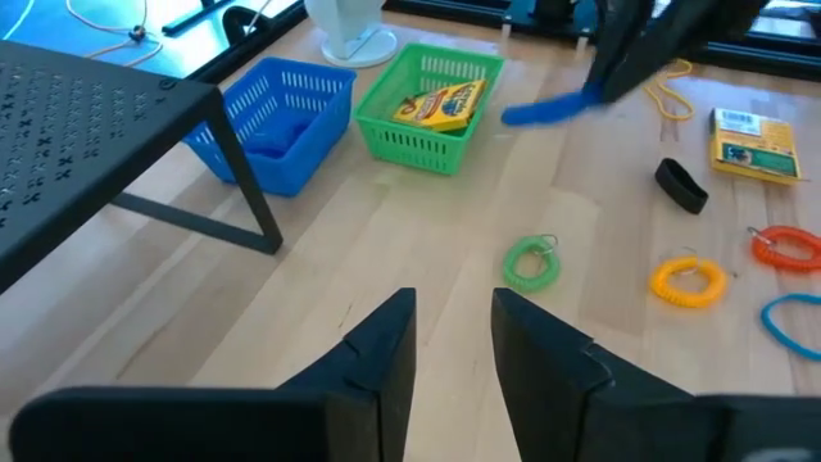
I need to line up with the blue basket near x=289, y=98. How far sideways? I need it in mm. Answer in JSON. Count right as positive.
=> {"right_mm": -155}
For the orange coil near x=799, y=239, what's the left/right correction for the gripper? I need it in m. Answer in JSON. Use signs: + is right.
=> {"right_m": 0.316}
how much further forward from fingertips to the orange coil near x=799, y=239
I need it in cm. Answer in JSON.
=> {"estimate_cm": 23.1}
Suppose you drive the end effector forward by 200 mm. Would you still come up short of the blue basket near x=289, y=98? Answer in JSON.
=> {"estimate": true}
